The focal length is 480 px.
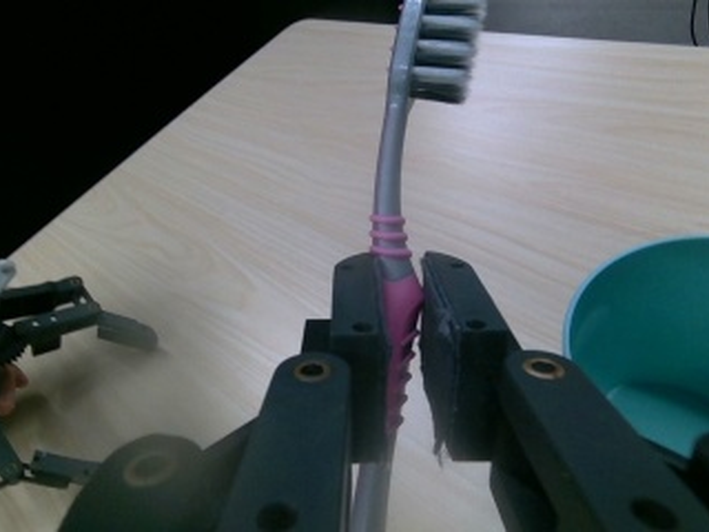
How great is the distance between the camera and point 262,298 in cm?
34.2

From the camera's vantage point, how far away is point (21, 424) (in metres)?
0.335

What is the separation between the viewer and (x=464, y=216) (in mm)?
335

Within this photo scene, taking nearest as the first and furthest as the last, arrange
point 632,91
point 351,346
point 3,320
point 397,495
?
1. point 351,346
2. point 397,495
3. point 3,320
4. point 632,91

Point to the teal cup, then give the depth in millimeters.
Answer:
[705,333], 185 millimeters

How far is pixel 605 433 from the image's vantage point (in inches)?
2.24

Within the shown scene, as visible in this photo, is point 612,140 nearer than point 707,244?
No

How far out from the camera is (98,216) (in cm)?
48.3

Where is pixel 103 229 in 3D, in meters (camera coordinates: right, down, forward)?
(-0.243, -0.035, 0.465)

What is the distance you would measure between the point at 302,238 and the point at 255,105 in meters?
0.233

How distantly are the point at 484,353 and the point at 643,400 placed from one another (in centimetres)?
19.0

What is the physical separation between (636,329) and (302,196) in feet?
0.898

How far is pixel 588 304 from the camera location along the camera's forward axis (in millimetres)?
167

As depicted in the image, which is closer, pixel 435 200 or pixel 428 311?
pixel 428 311

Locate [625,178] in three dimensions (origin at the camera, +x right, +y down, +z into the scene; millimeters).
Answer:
(178, -57, 313)

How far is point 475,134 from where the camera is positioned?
1.268ft

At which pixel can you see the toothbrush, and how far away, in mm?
(393, 238), 95 mm

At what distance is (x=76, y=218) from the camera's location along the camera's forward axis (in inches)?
19.45

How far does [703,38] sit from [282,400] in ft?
5.818
